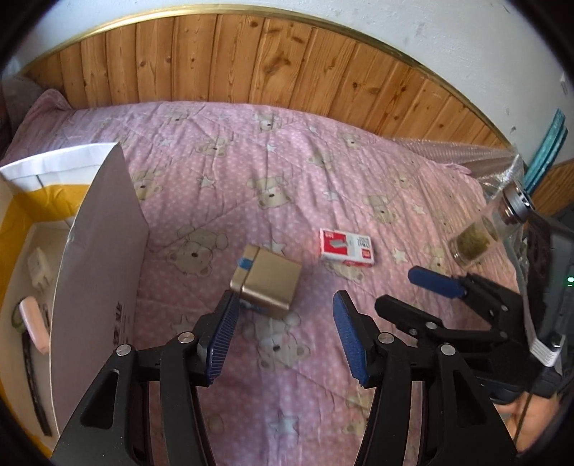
### What's the as-the-crow-flies distance from the wooden headboard @ (x=250, y=64) to the white container box @ (x=96, y=251)? Give it in cm. Round it.
43 cm

### What's the as-the-crow-flies distance from the surface at (x=248, y=123) to the small gold box @ (x=267, y=283)? Give it in cm. Round it.
33 cm

### What's the as-the-crow-flies distance from the surface at (x=191, y=302) to the surface at (x=131, y=347)? Give it in cm. Round it.
13 cm

### What's the as-the-crow-flies distance from the surface at (x=306, y=226) to the surface at (x=181, y=125)? Give it in cm. Round it.
29 cm

### What's the as-the-crow-flies distance from the surface at (x=326, y=86) to the surface at (x=405, y=125)? Give it in cm. Round it.
23 cm

### camera to the surface at (x=131, y=347) distance pls
Give it in cm. Round it.
7 cm

### Depth estimate for the small gold box @ (x=267, y=283), please. Give it in cm. Round it.
18 cm

### Which lies at a shorter distance from the camera: the surface at (x=191, y=302) or the wooden headboard @ (x=250, y=64)?
the surface at (x=191, y=302)

